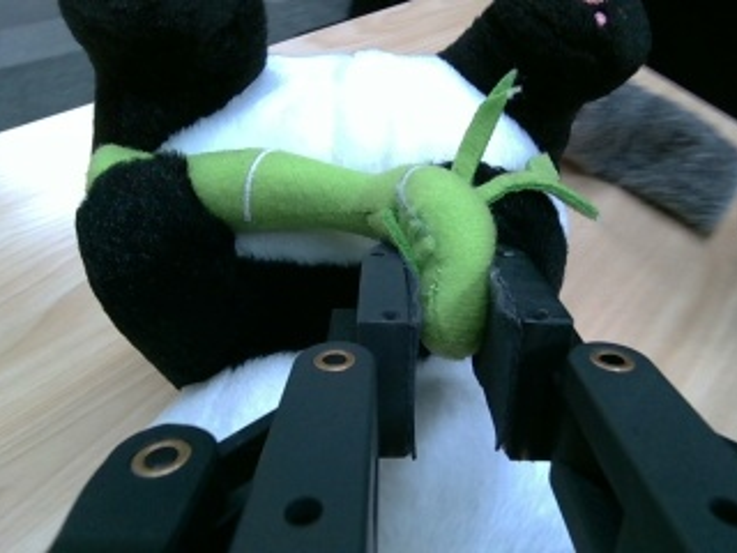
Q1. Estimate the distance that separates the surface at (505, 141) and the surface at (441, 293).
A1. ~70 mm.

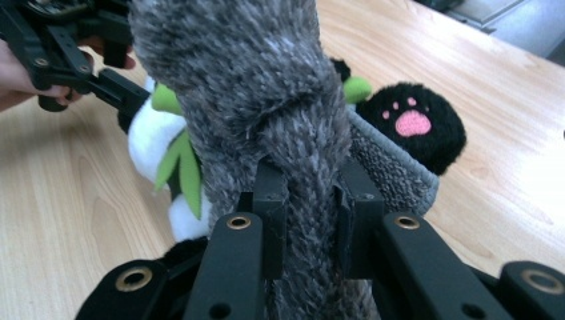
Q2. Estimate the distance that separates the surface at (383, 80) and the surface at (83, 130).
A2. ~331 mm.

